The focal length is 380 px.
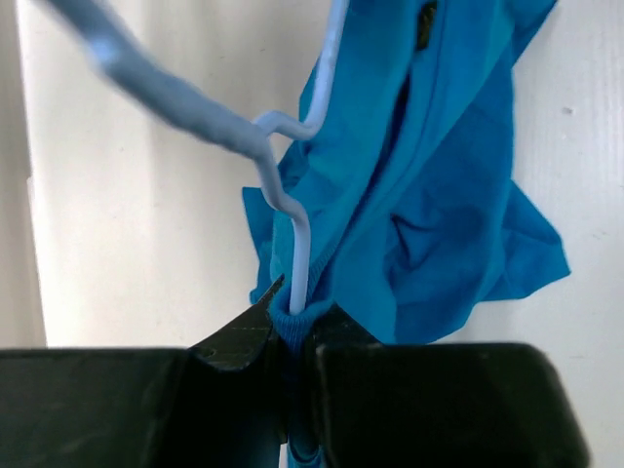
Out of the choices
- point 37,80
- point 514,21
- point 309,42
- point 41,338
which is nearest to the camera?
point 514,21

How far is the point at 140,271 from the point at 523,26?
412mm

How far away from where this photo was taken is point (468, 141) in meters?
0.257

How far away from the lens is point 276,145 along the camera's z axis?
1.133ft

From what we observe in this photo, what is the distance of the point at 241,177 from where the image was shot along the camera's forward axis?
0.360m

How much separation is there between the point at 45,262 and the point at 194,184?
26.4 centimetres

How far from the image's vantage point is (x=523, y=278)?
267 mm

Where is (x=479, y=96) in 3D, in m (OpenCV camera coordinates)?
(0.110, -0.096, 0.253)

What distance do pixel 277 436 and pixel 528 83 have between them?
28.0 cm

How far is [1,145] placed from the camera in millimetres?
499

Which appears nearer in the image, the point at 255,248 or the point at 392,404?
the point at 392,404

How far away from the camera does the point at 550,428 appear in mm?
29

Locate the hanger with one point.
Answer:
(282, 195)

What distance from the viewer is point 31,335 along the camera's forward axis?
0.521m

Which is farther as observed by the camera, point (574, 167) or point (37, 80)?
point (37, 80)

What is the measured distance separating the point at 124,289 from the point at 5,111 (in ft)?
1.007

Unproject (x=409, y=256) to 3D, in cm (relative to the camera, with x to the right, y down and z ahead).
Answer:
(6.5, 1.2, 26.2)

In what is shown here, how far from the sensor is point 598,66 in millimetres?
246
